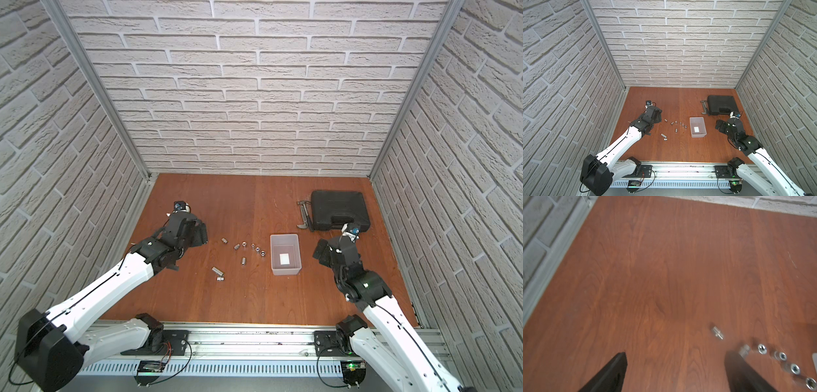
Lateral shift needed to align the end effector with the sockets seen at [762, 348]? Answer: 0.168 meters right.
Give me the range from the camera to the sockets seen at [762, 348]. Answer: 0.239 meters.
